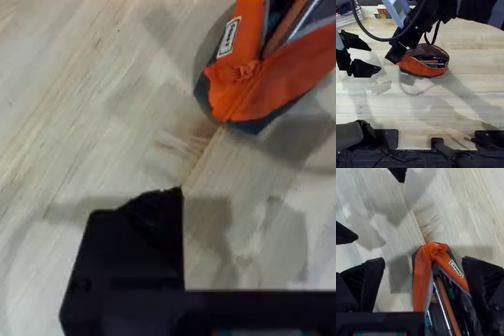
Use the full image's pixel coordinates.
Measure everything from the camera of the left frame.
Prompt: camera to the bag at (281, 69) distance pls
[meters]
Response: About 0.264 meters.

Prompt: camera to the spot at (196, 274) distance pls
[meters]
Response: About 0.308 meters.

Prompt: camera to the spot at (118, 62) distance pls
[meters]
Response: About 0.339 meters.

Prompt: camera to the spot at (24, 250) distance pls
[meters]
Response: About 0.305 meters.

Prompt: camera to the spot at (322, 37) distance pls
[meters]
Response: About 0.256 meters.

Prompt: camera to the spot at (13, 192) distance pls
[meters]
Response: About 0.313 meters.

